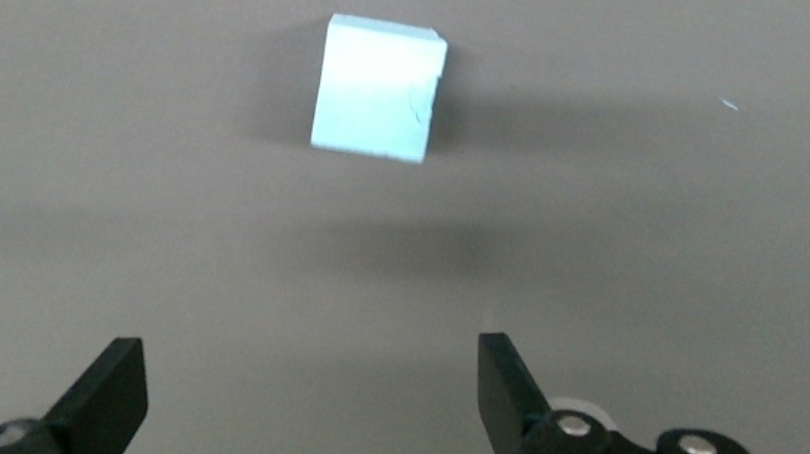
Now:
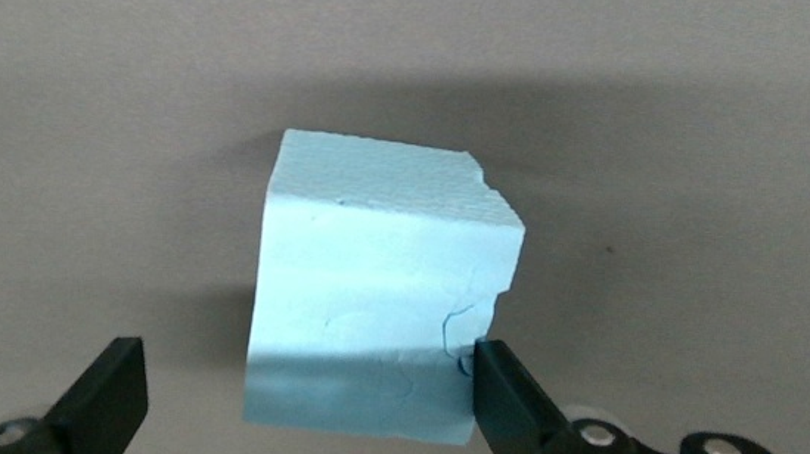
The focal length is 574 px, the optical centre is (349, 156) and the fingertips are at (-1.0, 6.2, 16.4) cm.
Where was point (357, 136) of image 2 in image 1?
[372, 19]
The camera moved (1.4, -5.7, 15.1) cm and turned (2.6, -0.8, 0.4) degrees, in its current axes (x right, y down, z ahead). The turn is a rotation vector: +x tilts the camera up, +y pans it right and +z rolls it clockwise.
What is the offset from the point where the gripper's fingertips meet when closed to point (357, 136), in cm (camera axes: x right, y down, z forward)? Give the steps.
Same point in image 1: (372, 19)
Lens distortion: small
Without the rotation = (372, 19) rotated by (-2.6, 0.8, -0.4) degrees = (379, 46)
Disparity in y = 46 - 136 = -90 px
Pixels from centre = 46 - 156 = -110 px
Depth = (focal length × move down - pixels from centre × move ahead) / disparity = (574 × (-5.7) - (-110) × 15.1) / (-90) = (-3271.8 - (-1661)) / (-90) = -1610.8 / (-90) = 17.9 cm
Right of the camera = (x - centre x) × depth / focal length = (357 - 349) × 17.9 / 574 = 0.2 cm
Down from the camera = (y - centre y) × depth / focal length = (136 - 156) × 17.9 / 574 = -0.6 cm
From the fingertips = (right, down, depth) - fingertips = (0.2, -0.6, 17.9) - (-1.0, 6.2, 16.4) = (1.2, -6.8, 1.5) cm
Would closing now pinch that exact spot? no
